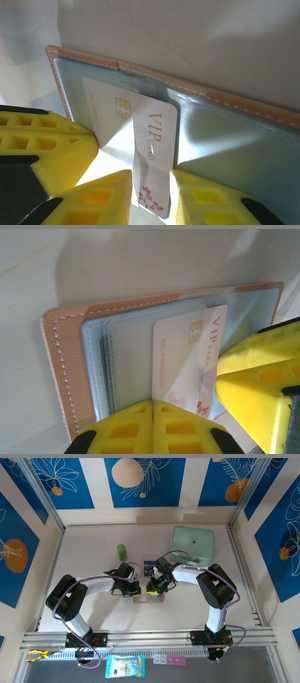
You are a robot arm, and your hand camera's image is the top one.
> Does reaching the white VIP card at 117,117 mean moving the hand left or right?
Left
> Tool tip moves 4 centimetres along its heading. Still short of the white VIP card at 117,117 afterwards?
No
